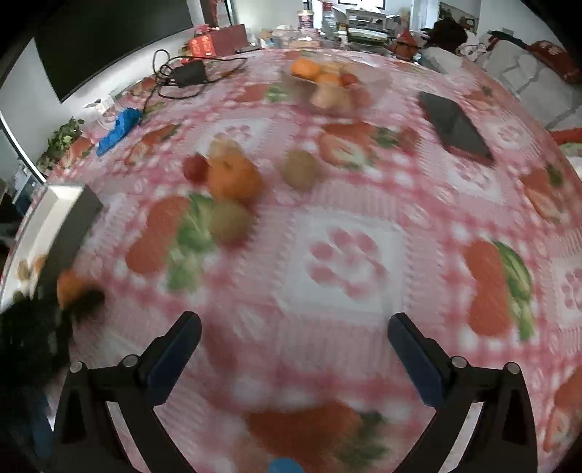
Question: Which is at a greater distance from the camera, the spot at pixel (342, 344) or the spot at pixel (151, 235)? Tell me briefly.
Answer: The spot at pixel (151, 235).

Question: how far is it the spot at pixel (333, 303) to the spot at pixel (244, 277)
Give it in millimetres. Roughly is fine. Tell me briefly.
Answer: roughly 54 millimetres

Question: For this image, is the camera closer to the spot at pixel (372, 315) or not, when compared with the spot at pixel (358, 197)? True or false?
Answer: True.

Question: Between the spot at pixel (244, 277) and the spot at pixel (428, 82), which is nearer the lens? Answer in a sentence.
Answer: I'd say the spot at pixel (244, 277).

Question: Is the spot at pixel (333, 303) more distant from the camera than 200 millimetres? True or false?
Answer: False.

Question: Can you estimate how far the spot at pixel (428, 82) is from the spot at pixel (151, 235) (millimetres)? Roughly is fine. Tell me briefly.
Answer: Around 509 millimetres, point to point.

